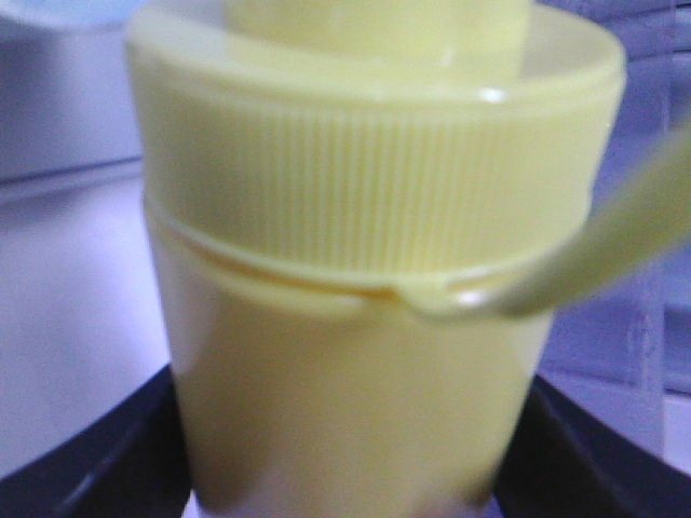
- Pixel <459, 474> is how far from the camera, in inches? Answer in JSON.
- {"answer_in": 2.9}
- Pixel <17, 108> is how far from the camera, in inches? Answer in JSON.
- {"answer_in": 6.3}
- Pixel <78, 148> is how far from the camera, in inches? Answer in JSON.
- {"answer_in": 6.9}
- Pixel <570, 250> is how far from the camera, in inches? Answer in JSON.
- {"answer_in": 3.7}
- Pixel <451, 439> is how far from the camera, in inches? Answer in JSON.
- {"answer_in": 2.9}
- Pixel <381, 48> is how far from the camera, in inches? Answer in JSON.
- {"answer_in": 2.8}
